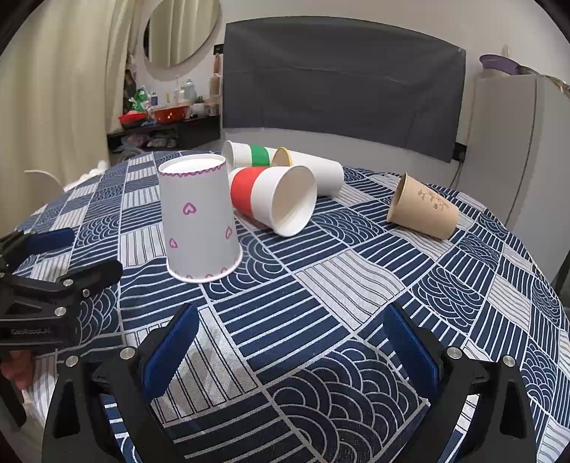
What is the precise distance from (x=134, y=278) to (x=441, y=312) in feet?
0.90

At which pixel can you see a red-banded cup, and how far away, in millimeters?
[273,201], 209 millimeters

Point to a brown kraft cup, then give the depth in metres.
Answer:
[422,209], 0.236 metres

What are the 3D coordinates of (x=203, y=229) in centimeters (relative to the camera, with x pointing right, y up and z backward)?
(-6.0, 0.2, -16.0)

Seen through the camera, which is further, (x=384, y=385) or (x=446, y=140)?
(x=446, y=140)

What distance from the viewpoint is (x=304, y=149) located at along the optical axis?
1042mm

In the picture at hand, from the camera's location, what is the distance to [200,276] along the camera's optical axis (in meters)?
0.17

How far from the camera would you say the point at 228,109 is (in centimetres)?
103.7

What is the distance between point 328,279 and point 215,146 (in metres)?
1.16

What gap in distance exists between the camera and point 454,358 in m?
0.06

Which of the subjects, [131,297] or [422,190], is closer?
[131,297]

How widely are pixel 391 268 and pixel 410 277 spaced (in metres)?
0.02

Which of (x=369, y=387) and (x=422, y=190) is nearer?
(x=369, y=387)

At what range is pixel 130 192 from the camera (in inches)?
13.09

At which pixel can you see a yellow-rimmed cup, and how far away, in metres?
(327, 175), 0.302 metres

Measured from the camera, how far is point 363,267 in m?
0.21

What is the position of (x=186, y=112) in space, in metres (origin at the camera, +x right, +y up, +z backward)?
(-0.447, 0.542, -0.871)

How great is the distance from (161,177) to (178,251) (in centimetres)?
5.9

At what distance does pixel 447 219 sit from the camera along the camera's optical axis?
22.8cm

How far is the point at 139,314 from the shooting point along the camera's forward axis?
0.14m
